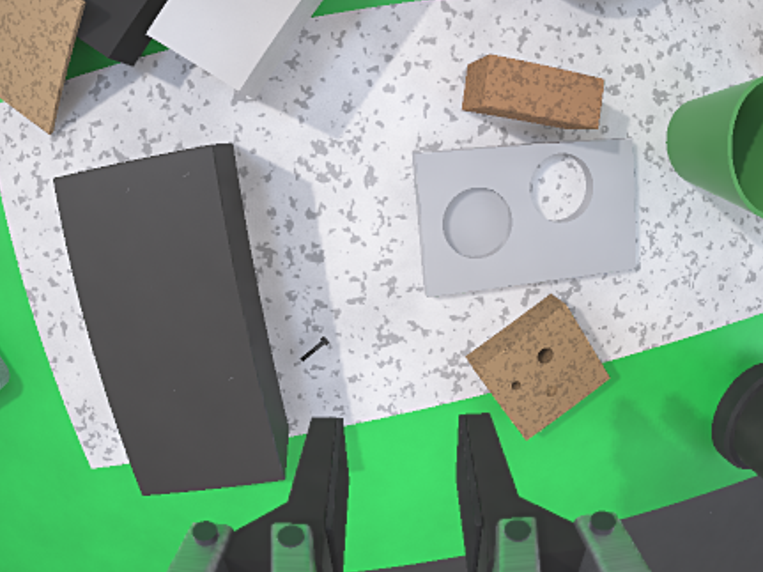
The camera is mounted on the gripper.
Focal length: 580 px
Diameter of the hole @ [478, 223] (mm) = 42
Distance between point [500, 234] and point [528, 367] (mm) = 82
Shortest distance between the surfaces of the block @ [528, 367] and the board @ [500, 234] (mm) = 11
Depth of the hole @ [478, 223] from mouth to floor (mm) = 7
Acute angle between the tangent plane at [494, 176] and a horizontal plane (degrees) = 0
